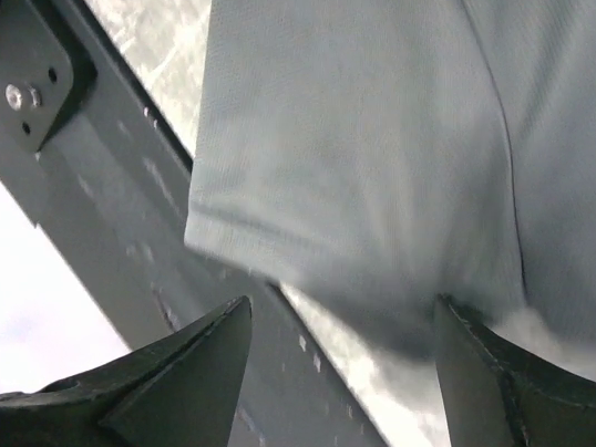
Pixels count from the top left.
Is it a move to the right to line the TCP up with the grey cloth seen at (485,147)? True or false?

True

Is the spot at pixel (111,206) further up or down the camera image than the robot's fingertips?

In the camera image, the spot at pixel (111,206) appears further up.

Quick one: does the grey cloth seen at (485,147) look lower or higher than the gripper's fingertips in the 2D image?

In the 2D image, the grey cloth seen at (485,147) appears higher than the gripper's fingertips.

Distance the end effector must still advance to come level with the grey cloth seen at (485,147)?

0.027 meters or so.

